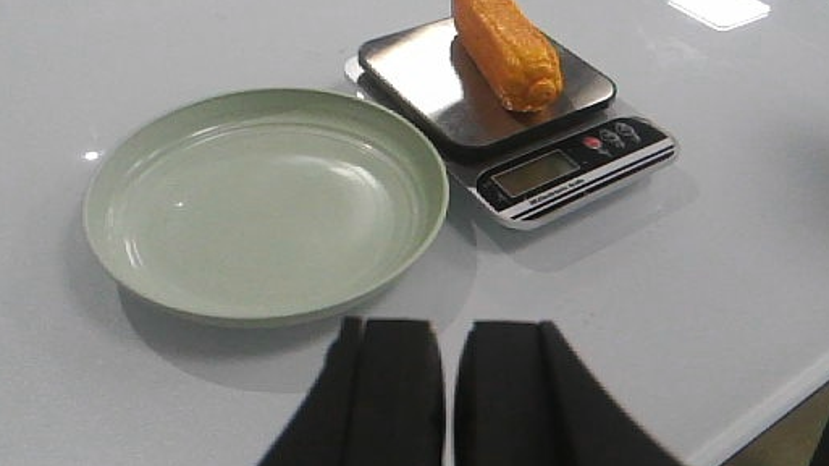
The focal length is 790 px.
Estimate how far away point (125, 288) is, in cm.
38.0
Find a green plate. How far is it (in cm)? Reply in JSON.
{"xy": [265, 203], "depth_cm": 46.4}
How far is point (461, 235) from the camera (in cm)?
46.5
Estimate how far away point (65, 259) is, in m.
0.430
